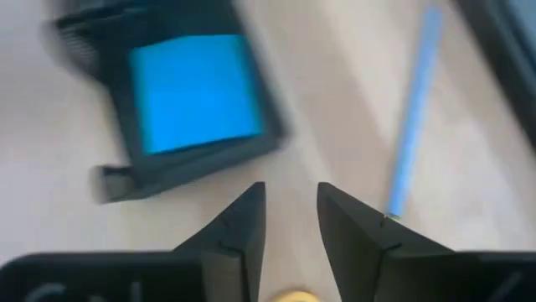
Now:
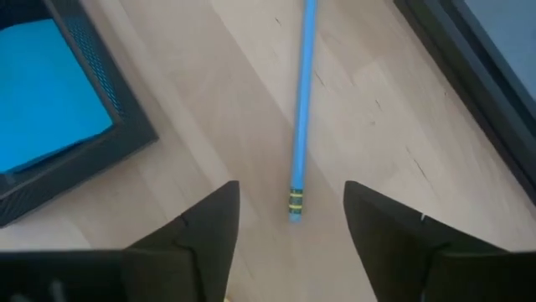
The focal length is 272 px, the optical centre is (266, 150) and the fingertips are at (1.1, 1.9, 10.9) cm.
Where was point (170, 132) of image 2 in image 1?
[292, 143]
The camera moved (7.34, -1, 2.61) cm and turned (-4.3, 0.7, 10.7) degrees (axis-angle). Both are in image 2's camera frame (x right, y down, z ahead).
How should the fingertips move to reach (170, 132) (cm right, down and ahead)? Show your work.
Match in image 1: (292, 143)
Lens distortion: small
With the camera's turn undone = (292, 143) rotated by (4.3, -0.7, -10.7) degrees = (285, 118)
Disparity in x = 285 - 170 = 115 px
Pixels from centre = 285 - 266 = 19 px
Depth = (focal length × move right - pixels from centre × move ahead) / disparity = (272 × 7.34 - 19 × 2.61) / 115 = (1996.48 - 49.59) / 115 = 1946.89 / 115 = 16.9 cm
Right of the camera = (x - centre x) × depth / focal length = (170 - 266) × 16.9 / 272 = -6.0 cm
Down from the camera = (y - centre y) × depth / focal length = (132 - 150) × 16.9 / 272 = -1.1 cm
Offset = (right, down, depth) - fingertips = (-6.0, -1.1, 16.9) - (1.1, 1.9, 10.9) = (-7.1, -3.0, 6.0) cm
Would closing now pinch that exact spot? no
